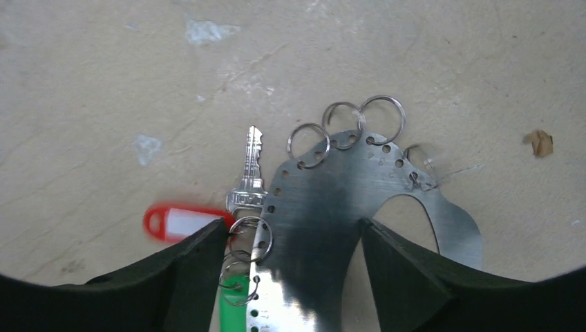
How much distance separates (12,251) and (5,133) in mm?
71

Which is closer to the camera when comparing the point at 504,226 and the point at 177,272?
the point at 177,272

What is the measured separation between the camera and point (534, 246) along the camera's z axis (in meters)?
0.148

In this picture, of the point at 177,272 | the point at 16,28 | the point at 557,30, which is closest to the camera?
the point at 177,272

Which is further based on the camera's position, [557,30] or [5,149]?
[5,149]

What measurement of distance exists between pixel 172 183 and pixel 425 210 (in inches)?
5.34

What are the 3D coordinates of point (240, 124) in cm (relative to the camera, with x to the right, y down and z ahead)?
(-3.1, -2.4, 16.0)

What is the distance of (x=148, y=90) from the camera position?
0.537 ft

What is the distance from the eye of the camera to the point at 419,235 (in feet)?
0.504

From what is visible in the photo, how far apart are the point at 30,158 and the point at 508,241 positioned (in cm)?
26.7

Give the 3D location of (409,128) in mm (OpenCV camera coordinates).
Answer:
(56, -21, 151)

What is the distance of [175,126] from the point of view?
0.163m

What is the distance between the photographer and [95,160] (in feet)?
0.556

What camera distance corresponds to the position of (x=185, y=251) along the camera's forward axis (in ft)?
0.348

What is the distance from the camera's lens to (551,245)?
147 mm

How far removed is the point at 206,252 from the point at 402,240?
78 millimetres

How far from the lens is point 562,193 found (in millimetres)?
145

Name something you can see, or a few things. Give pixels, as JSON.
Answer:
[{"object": "keyring", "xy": [319, 163]}]
